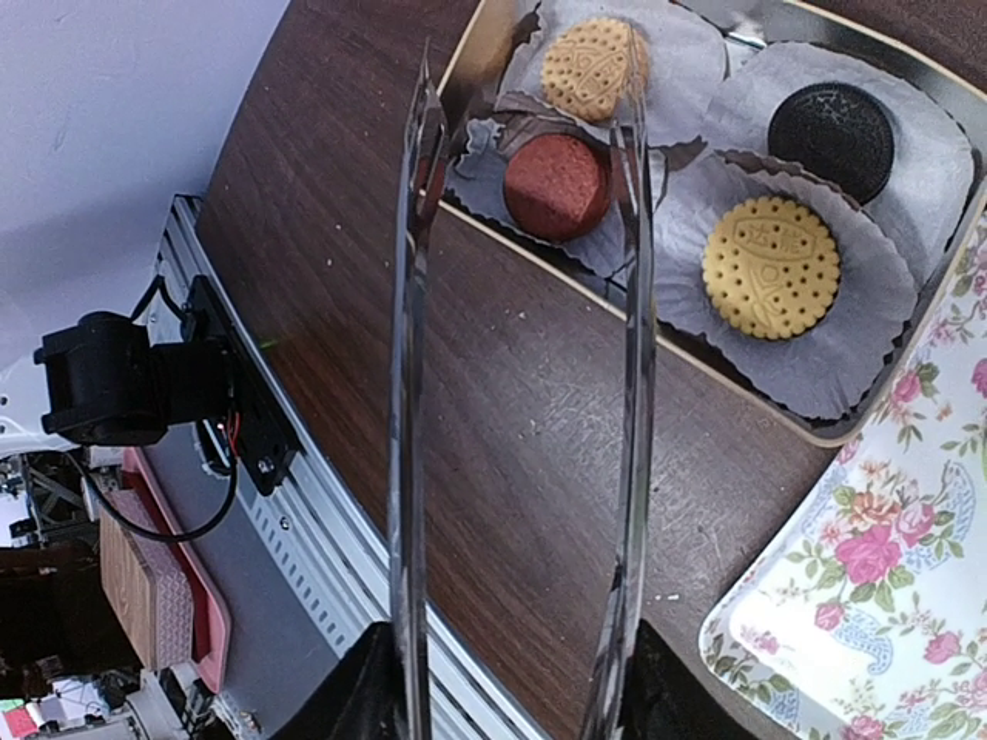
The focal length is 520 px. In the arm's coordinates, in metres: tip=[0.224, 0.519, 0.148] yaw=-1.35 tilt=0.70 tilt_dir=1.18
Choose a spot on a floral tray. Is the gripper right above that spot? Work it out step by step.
Floral tray: pixel (852, 632)
Where the gripper would land: (690, 489)
Gap right in the picture: about 0.076 m
Gap up in the picture: about -0.056 m
Picture right, in the arm's axes = (cos(yaw), sin(yaw)) = (cos(-1.35), sin(-1.35)) = (0.219, -0.976)
Picture up, in the arm's axes = (-sin(yaw), cos(yaw)) = (0.976, 0.219)
Move = gap right * picture right + gap up * picture up = 0.076 * (0.219, -0.976) + (-0.056) * (0.976, 0.219) = (-0.038, -0.086) m
Target = tip + move = (0.224, 0.519) + (-0.038, -0.086) = (0.186, 0.433) m
Length of the move = sqrt((-0.038)^2 + (-0.086)^2) = 0.094 m
Lined up (within 0.02 m)? 0.094 >= 0.02, so no
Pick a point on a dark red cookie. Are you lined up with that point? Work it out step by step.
Dark red cookie: pixel (557, 184)
Where the gripper would land: (690, 489)
Gap right in the picture: about -0.043 m
Gap up in the picture: about 0.120 m
Picture right, in the arm's axes = (cos(yaw), sin(yaw)) = (cos(-1.35), sin(-1.35)) = (0.219, -0.976)
Picture up, in the arm's axes = (-sin(yaw), cos(yaw)) = (0.976, 0.219)
Move = gap right * picture right + gap up * picture up = -0.043 * (0.219, -0.976) + 0.120 * (0.976, 0.219) = (0.108, 0.068) m
Target = tip + move = (0.224, 0.519) + (0.108, 0.068) = (0.332, 0.587) m
Length of the move = sqrt(0.108^2 + 0.068^2) = 0.128 m
Lined up (within 0.02 m)? 0.128 >= 0.02, so no
